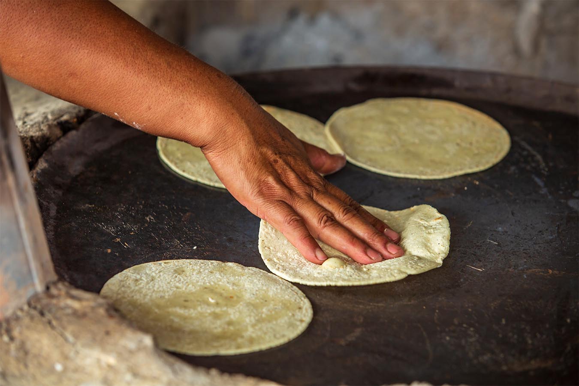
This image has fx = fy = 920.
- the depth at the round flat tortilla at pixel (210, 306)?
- It's roughly 689mm from the lens.
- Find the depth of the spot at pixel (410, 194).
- Roughly 861mm from the viewpoint.
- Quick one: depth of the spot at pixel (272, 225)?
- I'd say 764mm.
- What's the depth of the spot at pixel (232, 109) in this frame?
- Looks like 782mm.
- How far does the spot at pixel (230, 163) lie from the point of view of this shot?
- 779mm or so.
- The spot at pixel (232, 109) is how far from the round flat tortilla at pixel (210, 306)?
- Approximately 182mm.
